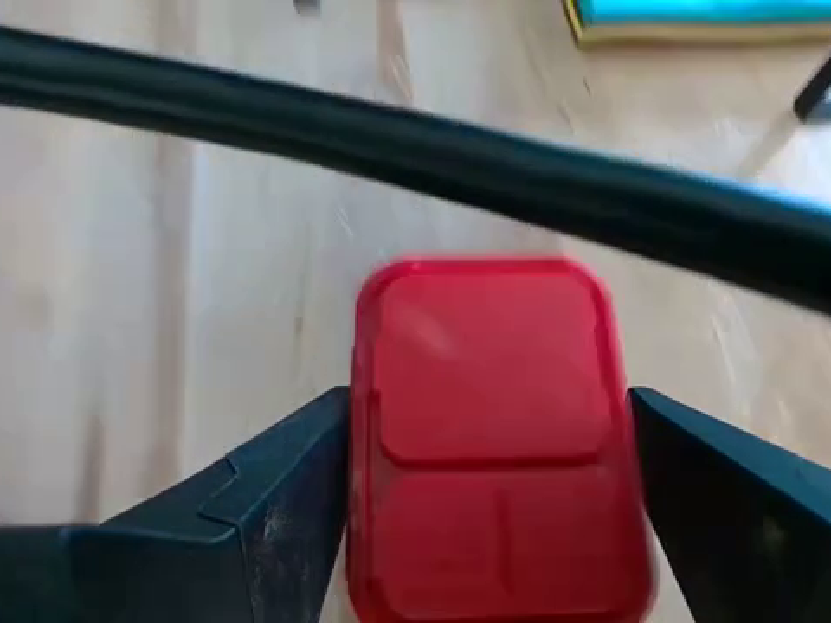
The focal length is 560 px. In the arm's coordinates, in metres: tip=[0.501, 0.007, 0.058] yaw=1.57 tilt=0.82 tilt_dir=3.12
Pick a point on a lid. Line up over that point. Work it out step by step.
Lid: pixel (381, 435)
Spot straight below the gripper: (493, 409)
Offset right in the picture: about -0.020 m
Offset up in the picture: about -0.009 m
Picture right, in the arm's axes = (cos(yaw), sin(yaw)) = (cos(1.57), sin(1.57)) = (0.001, 1.000)
Picture up, in the arm's axes = (-sin(yaw), cos(yaw)) = (-1.000, 0.001)
Move = offset right * picture right + offset up * picture up = -0.020 * (0.001, 1.000) + (-0.009) * (-1.000, 0.001) = (0.009, -0.020) m
New position = tip + move = (0.501, 0.007) + (0.009, -0.020) = (0.510, -0.013) m
Length of the move = sqrt(0.009^2 + (-0.020)^2) = 0.022 m
Lined up to begin with (within 0.02 m)? 0.022 >= 0.02, so no
